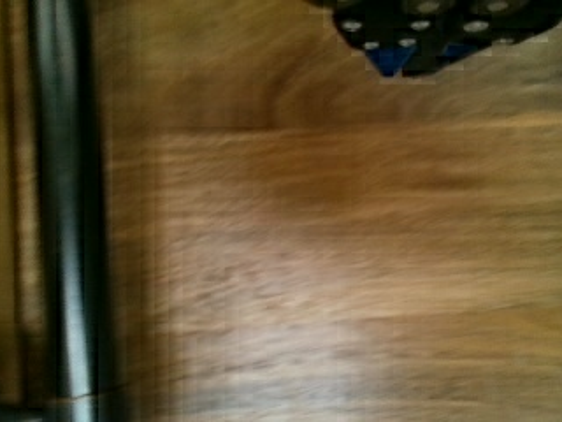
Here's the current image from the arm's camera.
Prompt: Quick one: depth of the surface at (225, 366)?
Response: 9.1 inches.

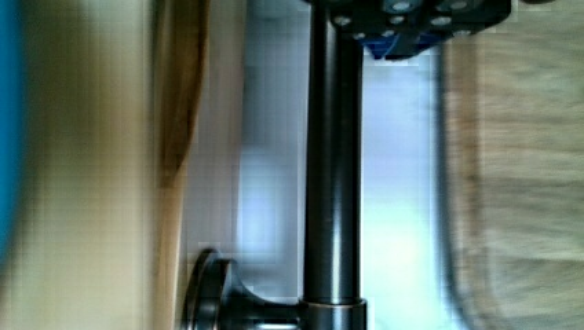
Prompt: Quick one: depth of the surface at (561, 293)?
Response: 8.5 inches.

